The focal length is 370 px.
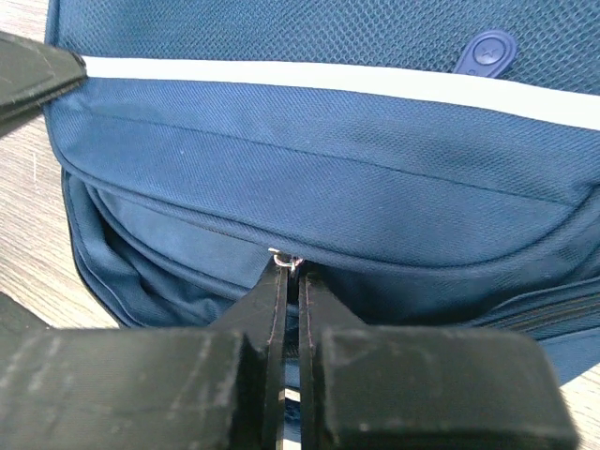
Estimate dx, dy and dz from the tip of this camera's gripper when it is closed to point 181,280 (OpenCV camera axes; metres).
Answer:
(-0.054, 0.009, 0.023)

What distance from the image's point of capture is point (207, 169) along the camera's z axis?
13.7cm

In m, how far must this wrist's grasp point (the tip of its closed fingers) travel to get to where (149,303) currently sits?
0.075

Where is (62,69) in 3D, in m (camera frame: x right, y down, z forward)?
(-0.113, -0.073, 0.172)

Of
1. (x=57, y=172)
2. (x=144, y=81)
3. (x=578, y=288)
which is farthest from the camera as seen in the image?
(x=57, y=172)

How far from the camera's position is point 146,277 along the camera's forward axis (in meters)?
0.176

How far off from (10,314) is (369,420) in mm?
343

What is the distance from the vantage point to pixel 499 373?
0.032 metres

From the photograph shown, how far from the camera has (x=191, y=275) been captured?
0.532 ft

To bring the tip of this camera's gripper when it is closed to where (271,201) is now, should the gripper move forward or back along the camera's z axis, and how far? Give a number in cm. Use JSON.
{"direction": "back", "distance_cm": 2.3}

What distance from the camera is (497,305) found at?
126mm

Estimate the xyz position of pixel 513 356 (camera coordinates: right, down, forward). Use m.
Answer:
(0.019, 0.012, 0.033)

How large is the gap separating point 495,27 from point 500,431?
114 millimetres

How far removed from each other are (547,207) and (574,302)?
0.109ft

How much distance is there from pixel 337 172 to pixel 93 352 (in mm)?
98

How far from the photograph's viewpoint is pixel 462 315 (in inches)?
5.10

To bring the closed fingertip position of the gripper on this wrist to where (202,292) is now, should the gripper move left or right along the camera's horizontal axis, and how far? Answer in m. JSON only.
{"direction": "left", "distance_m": 0.043}

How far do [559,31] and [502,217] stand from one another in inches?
2.10

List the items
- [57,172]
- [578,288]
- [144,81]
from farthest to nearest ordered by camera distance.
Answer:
[57,172], [144,81], [578,288]

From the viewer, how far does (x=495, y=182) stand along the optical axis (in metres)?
0.111

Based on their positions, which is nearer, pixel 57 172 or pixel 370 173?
pixel 370 173

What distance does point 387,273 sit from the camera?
0.119 metres

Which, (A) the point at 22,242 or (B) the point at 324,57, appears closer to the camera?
(B) the point at 324,57

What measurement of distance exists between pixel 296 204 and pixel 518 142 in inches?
2.73

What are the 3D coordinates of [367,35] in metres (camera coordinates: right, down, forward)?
(0.022, -0.063, 0.121)

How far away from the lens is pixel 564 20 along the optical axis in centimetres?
9.9
